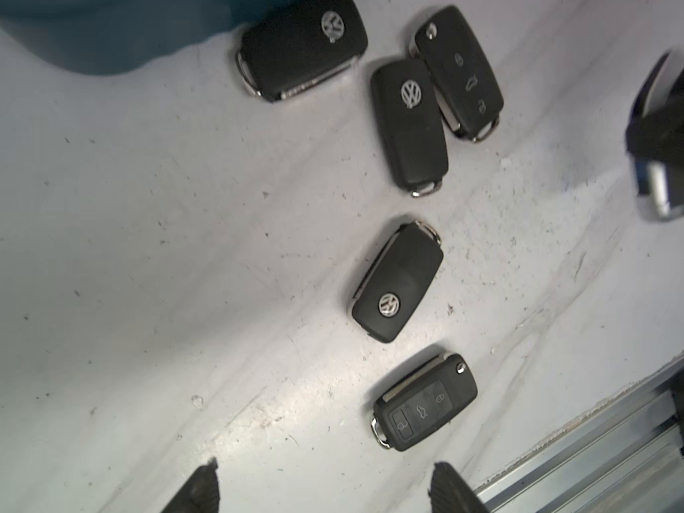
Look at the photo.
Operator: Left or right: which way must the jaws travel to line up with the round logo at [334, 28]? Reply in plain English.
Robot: The lateral correction needed for the round logo at [334, 28] is to the right.
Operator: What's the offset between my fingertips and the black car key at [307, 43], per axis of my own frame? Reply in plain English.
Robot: My fingers reach the black car key at [307, 43] once I move 0.0 inches to the left, 4.5 inches up and 5.3 inches forward.
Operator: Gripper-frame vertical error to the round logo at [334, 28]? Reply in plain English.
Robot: The up/down offset of the round logo at [334, 28] from the tool axis, in the gripper's frame, is 4.7 inches up.
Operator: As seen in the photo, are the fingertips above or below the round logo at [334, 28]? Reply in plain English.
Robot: In the photo, the fingertips are below the round logo at [334, 28].
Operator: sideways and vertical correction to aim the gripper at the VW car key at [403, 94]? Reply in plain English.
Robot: Along its own axes, the gripper should go toward the VW car key at [403, 94] by 2.0 inches to the right and 3.6 inches up.
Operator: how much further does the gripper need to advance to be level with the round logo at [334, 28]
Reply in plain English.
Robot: For the fingertips to be even with the round logo at [334, 28], the arm must advance 5.5 inches.
